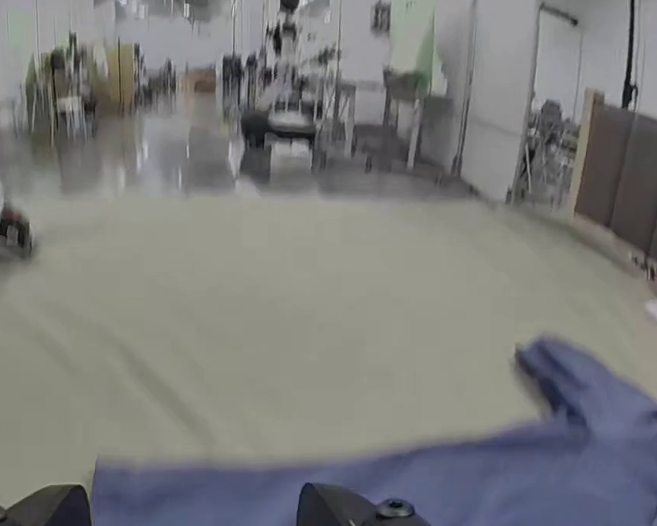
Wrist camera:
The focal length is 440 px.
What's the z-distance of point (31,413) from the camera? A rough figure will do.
0.3 m
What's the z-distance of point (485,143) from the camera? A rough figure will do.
3.2 m
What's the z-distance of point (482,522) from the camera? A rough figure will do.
0.3 m
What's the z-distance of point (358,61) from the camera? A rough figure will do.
5.5 m
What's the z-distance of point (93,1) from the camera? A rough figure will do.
5.5 m
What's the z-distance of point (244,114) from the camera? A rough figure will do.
3.9 m
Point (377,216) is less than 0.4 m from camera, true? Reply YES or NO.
NO
